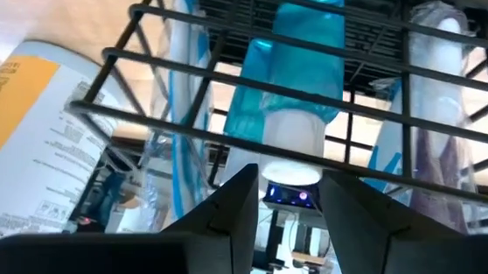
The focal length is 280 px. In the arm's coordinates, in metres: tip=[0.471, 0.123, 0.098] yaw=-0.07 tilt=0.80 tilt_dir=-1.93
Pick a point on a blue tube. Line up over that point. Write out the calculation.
Blue tube: pixel (280, 77)
Going straight down, the gripper lands at: (287, 173)
Error right in the picture ≈ -0.012 m
Error up in the picture ≈ 0.014 m
Picture right, in the arm's axes = (cos(yaw), sin(yaw)) = (cos(-0.07), sin(-0.07)) = (0.998, -0.070)
Picture up, in the arm's axes = (-sin(yaw), cos(yaw)) = (0.070, 0.998)
Move = error right * picture right + error up * picture up = -0.012 * (0.998, -0.070) + 0.014 * (0.070, 0.998) = (-0.011, 0.015) m
Target = tip + move = (0.471, 0.123) + (-0.011, 0.015) = (0.460, 0.138) m
Distance to move = sqrt((-0.011)^2 + 0.015^2) = 0.019 m
Already lined up (within 0.02 m)? 0.019 < 0.02, so yes
